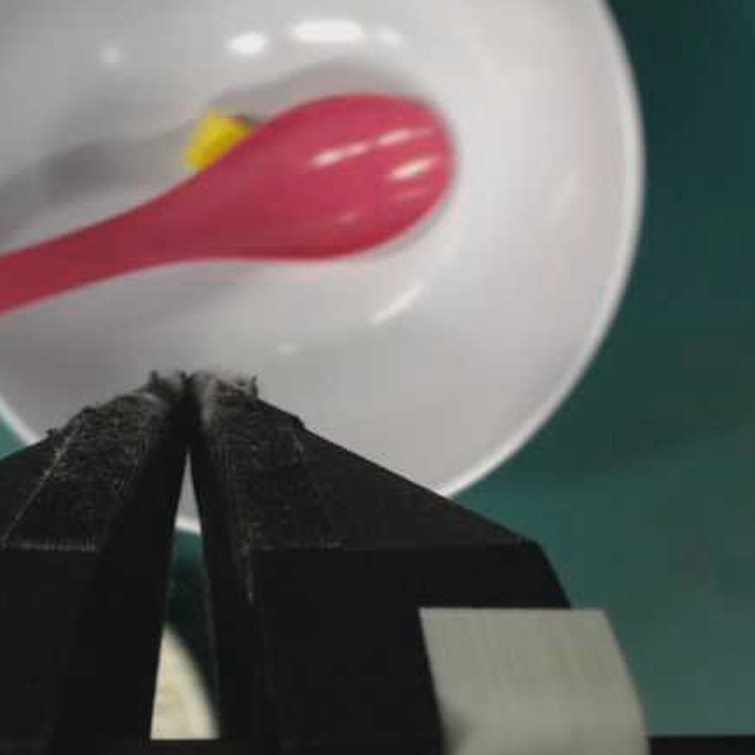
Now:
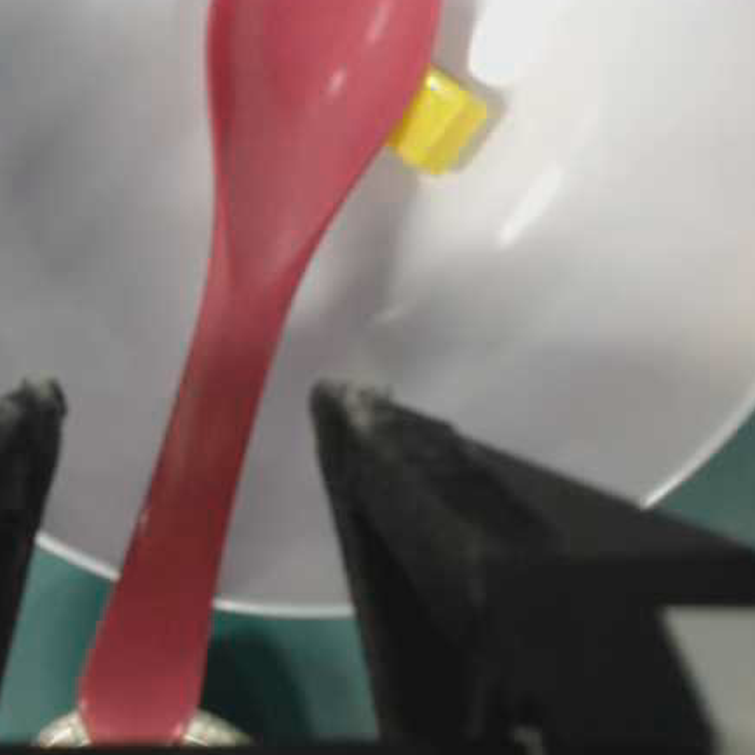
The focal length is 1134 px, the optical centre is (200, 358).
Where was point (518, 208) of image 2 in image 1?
[418, 294]
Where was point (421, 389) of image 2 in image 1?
[319, 407]
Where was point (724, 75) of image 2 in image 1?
[551, 233]
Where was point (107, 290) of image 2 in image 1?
[119, 293]
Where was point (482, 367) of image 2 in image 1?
[364, 400]
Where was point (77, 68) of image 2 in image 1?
[132, 134]
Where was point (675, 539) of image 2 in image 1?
on the gripper
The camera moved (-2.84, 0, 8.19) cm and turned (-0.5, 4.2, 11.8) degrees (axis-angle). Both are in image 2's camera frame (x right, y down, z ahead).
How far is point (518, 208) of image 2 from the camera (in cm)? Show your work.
In image 1: (418, 294)
Lens distortion: small
Corrected for the turn = (418, 294) rotated by (0.5, -4.2, -11.8) degrees = (315, 251)
Shift in x = 315 − 518 = -203 px
Pixels from centre = 315 − 200 = 115 px
Depth = (focal length × move right − pixels from centre × move ahead) ÷ shift = (1134 × (-2.84) − 115 × 8.19) ÷ (-203) = (-3220.56 − 941.85) ÷ (-203) = -4162.41 ÷ (-203) = 20.5 cm
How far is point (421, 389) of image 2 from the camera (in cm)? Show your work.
In image 1: (319, 407)
Lens distortion: small
Corrected for the turn = (319, 407) rotated by (0.5, -4.2, -11.8) degrees = (242, 380)
Shift in x = 242 − 421 = -179 px
Pixels from centre = 242 − 200 = 42 px
Depth = (focal length × move right − pixels from centre × move ahead) ÷ shift = (1134 × (-2.84) − 42 × 8.19) ÷ (-179) = (-3220.56 − 343.98) ÷ (-179) = -3564.54 ÷ (-179) = 19.9 cm
